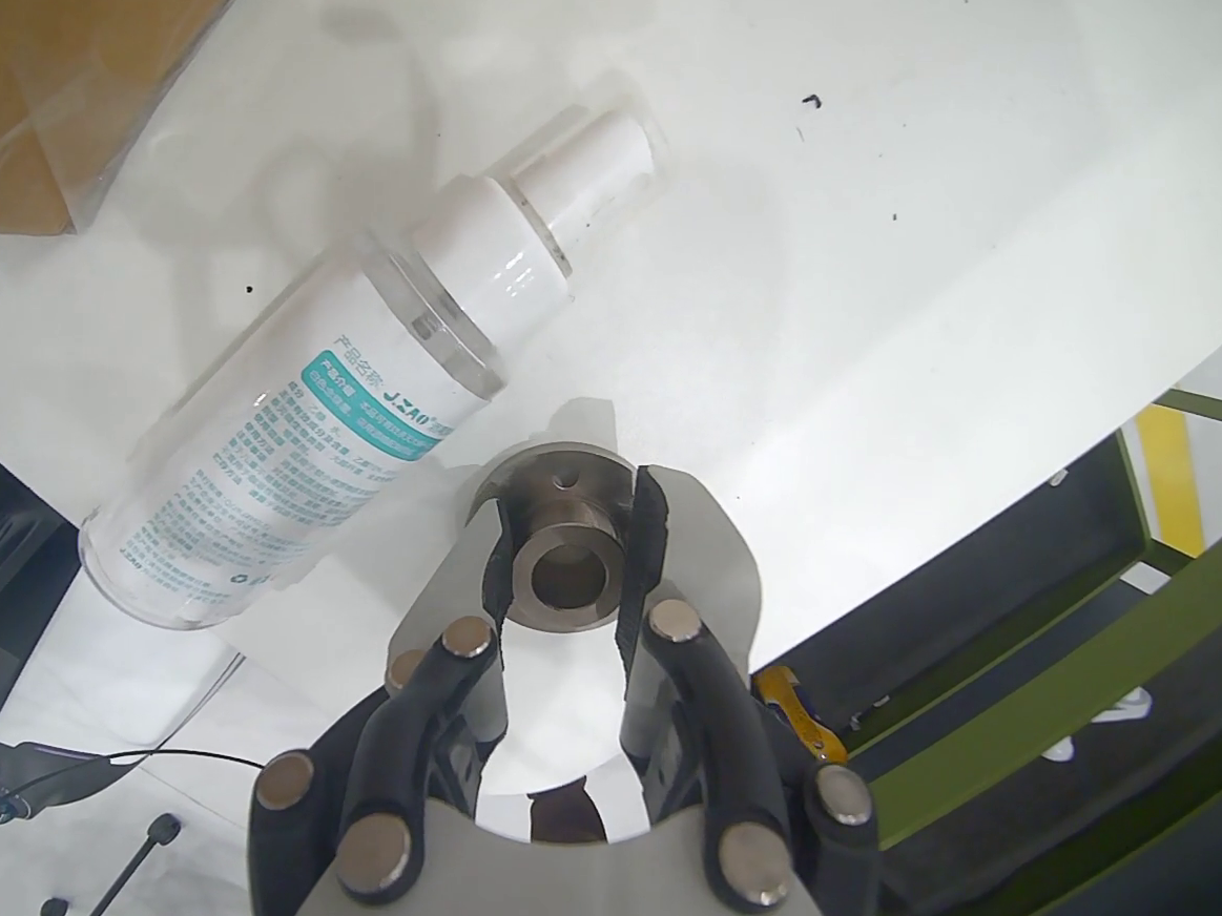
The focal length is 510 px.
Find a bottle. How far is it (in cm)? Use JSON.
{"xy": [373, 356], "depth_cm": 9.0}
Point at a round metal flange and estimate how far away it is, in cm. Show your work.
Position in the image: (565, 498)
Endpoints: (537, 629), (558, 443)
Apparent size = sqrt((558 - 537)^2 + (629 - 443)^2) = 187 px
Physical size: about 4.6 cm
Distance from the camera = focal length * physical size / apparent size = 510 * 4.6 / 187 = 12.5 cm
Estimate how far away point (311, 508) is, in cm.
10.5
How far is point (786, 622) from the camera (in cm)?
16.1
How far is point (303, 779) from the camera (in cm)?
6.8
